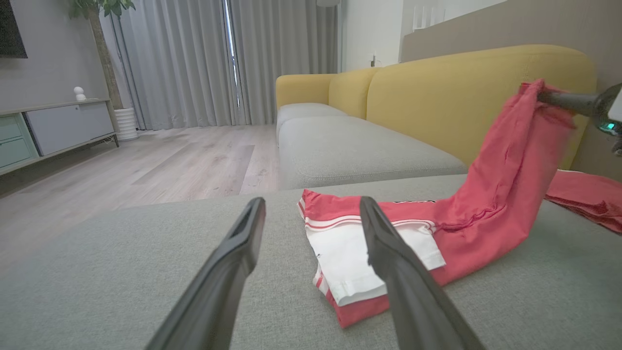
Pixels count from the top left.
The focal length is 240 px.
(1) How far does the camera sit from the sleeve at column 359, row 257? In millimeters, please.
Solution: 235 mm.
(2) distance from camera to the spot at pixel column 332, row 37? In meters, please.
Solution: 3.317 m.
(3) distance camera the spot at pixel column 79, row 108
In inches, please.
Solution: 77.0 in.
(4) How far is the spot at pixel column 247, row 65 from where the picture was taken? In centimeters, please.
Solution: 330.5 cm.
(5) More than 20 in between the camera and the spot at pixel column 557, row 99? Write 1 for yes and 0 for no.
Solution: 0
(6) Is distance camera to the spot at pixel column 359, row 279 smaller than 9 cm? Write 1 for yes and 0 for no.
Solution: 0
